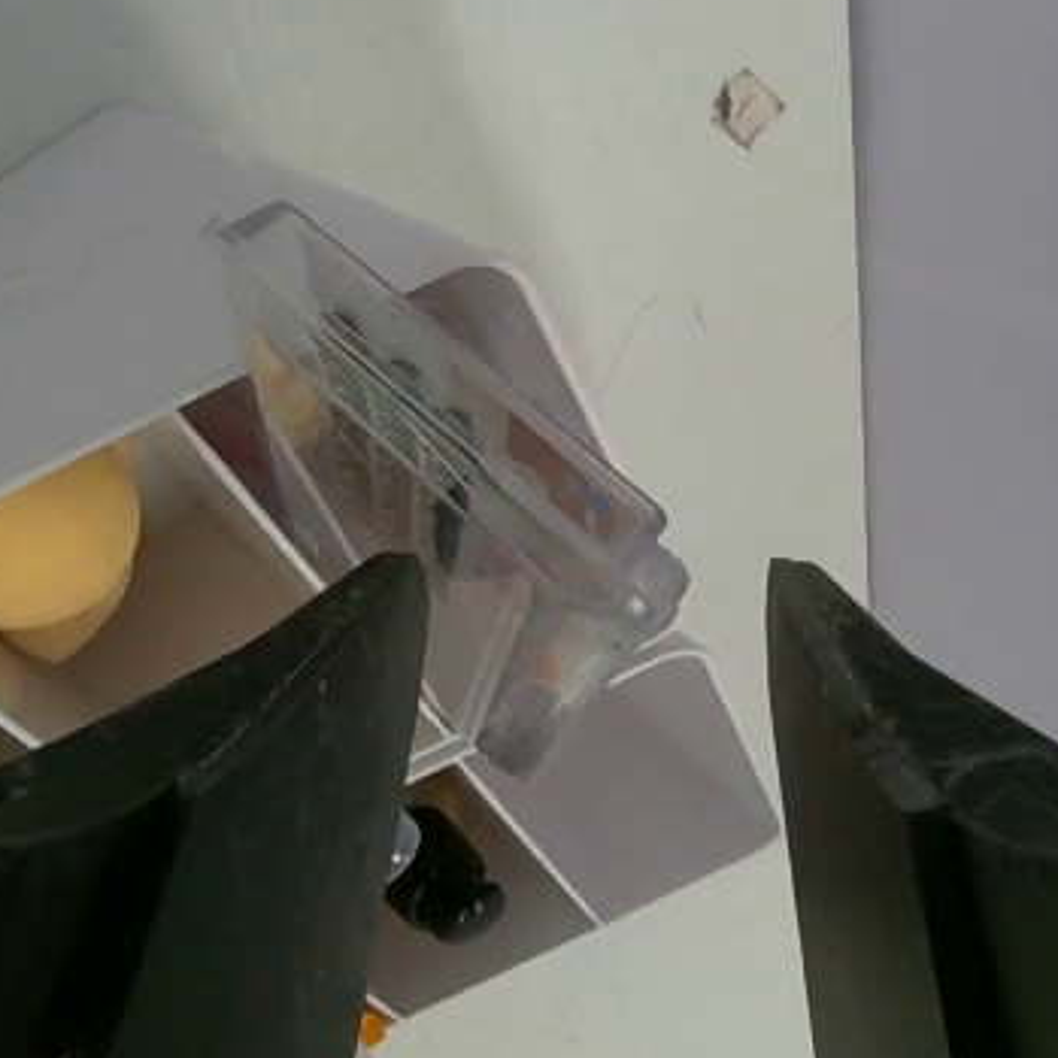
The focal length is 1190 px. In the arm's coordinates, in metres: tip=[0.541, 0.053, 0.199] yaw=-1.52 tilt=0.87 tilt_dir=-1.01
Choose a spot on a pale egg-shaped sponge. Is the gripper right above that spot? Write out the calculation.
Pale egg-shaped sponge: pixel (28, 559)
Where the gripper would land: (44, 256)
Offset right in the image ≈ -0.039 m
Offset up in the image ≈ -0.024 m
Image right, in the arm's axes = (cos(yaw), sin(yaw)) = (cos(-1.52), sin(-1.52)) = (0.051, -0.999)
Image up, in the arm's axes = (-sin(yaw), cos(yaw)) = (0.999, 0.051)
Move = offset right * image right + offset up * image up = -0.039 * (0.051, -0.999) + (-0.024) * (0.999, 0.051) = (-0.026, 0.038) m
Goal = tip + move = (0.541, 0.053) + (-0.026, 0.038) = (0.515, 0.091) m
Distance to move = sqrt((-0.026)^2 + 0.038^2) = 0.046 m
Lined up (within 0.02 m)? 0.046 >= 0.02, so no
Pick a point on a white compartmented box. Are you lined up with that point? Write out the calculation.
White compartmented box: pixel (56, 322)
Where the gripper would land: (44, 256)
Offset right in the image ≈ -0.023 m
Offset up in the image ≈ 0.012 m (measured parallel to the ground, though from here the point appears below the landing spot)
Image right, in the arm's axes = (cos(yaw), sin(yaw)) = (cos(-1.52), sin(-1.52)) = (0.051, -0.999)
Image up, in the arm's axes = (-sin(yaw), cos(yaw)) = (0.999, 0.051)
Move = offset right * image right + offset up * image up = -0.023 * (0.051, -0.999) + 0.012 * (0.999, 0.051) = (0.011, 0.024) m
Goal = tip + move = (0.541, 0.053) + (0.011, 0.024) = (0.552, 0.077) m
Distance to move = sqrt(0.011^2 + 0.024^2) = 0.026 m
Lined up (within 0.02 m)? 0.026 >= 0.02, so no
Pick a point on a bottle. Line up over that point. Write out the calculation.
Bottle: pixel (447, 892)
Where the gripper would land: (44, 256)
Offset right in the image ≈ 0.022 m
Offset up in the image ≈ -0.138 m
Image right, in the arm's axes = (cos(yaw), sin(yaw)) = (cos(-1.52), sin(-1.52)) = (0.051, -0.999)
Image up, in the arm's axes = (-sin(yaw), cos(yaw)) = (0.999, 0.051)
Move = offset right * image right + offset up * image up = 0.022 * (0.051, -0.999) + (-0.138) * (0.999, 0.051) = (-0.137, -0.029) m
Goal = tip + move = (0.541, 0.053) + (-0.137, -0.029) = (0.404, 0.024) m
Distance to move = sqrt((-0.137)^2 + (-0.029)^2) = 0.140 m
Lined up already (within 0.02 m)? 0.140 >= 0.02, so no
